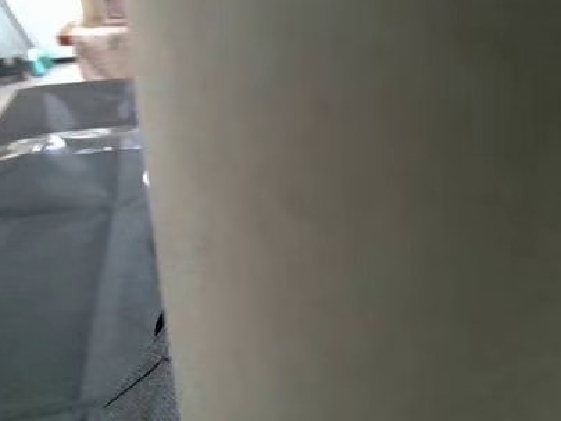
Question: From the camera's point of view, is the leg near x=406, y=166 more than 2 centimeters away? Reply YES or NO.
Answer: YES

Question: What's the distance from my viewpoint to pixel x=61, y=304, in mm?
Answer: 348 millimeters

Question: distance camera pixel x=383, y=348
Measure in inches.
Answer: 1.8 inches

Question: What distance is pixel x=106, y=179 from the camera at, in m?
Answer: 0.505 meters

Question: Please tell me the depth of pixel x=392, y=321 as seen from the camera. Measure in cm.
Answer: 4.5 centimeters

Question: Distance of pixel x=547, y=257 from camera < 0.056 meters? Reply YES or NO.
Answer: YES

